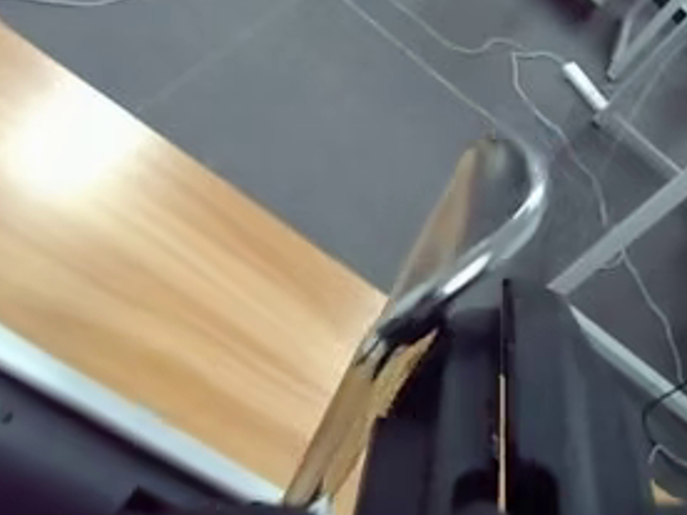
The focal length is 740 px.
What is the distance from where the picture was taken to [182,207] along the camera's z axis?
568mm

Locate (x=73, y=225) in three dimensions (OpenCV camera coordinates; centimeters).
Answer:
(-17.0, -1.9, 51.7)

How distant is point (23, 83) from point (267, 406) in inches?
11.15

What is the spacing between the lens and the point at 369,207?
187.6 centimetres

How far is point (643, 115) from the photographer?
10.192ft

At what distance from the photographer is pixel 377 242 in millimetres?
1818

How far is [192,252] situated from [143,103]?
1.265 metres

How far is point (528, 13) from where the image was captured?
3.149 meters

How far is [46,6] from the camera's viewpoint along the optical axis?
1.764 m

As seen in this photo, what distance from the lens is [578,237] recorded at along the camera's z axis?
2294 millimetres

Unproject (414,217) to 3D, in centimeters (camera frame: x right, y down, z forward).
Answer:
(18.5, -10.3, 194.3)

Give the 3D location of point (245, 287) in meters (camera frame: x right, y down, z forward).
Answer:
(-0.069, 0.022, 0.548)

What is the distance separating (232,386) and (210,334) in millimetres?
40

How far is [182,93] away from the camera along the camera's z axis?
1.807m

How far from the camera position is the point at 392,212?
1.916 m

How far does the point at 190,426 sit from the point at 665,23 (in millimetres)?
3730
